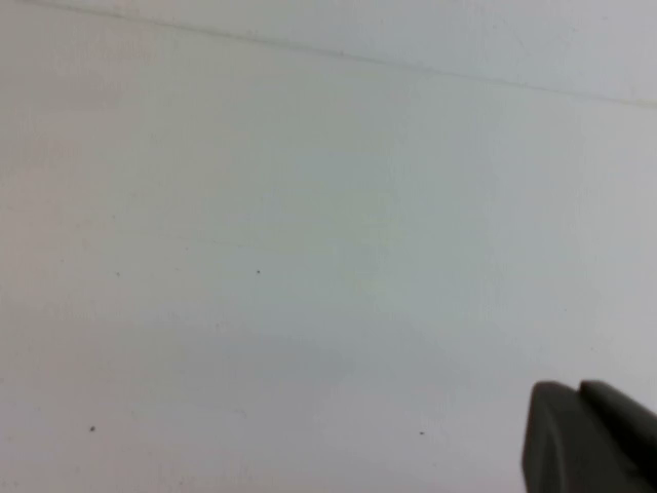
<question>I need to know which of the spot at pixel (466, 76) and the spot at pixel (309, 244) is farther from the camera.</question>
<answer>the spot at pixel (466, 76)</answer>
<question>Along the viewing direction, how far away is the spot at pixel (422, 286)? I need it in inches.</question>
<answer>14.4 in</answer>
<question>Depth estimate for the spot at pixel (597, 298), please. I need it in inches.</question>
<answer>15.3 in</answer>
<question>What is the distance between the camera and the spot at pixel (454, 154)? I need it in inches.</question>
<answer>19.0 in</answer>
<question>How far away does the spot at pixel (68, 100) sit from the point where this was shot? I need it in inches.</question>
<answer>17.0 in</answer>
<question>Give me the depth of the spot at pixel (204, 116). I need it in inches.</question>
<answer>17.8 in</answer>
